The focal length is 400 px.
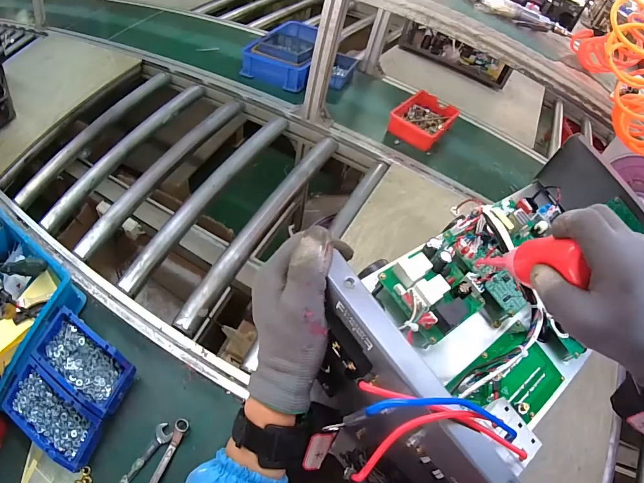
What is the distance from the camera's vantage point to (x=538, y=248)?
0.27 metres

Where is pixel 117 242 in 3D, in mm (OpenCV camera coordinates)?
(-629, -13, 1100)

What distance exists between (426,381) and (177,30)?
1441mm

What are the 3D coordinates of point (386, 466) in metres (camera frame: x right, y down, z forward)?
(0.058, 0.229, 0.354)

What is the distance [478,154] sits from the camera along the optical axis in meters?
1.04

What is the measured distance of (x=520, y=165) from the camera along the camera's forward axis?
1.05 m

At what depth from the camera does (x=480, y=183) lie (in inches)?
38.61

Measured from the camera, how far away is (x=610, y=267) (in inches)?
8.01

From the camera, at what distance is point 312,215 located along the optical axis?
1401 millimetres

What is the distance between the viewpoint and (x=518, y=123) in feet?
3.98

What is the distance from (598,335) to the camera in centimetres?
21.3

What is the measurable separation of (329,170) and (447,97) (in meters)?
0.51

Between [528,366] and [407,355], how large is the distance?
0.24 metres

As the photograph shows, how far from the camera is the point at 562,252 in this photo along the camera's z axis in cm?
24.4

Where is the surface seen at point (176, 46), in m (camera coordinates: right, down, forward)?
(-0.521, -0.663, 1.175)
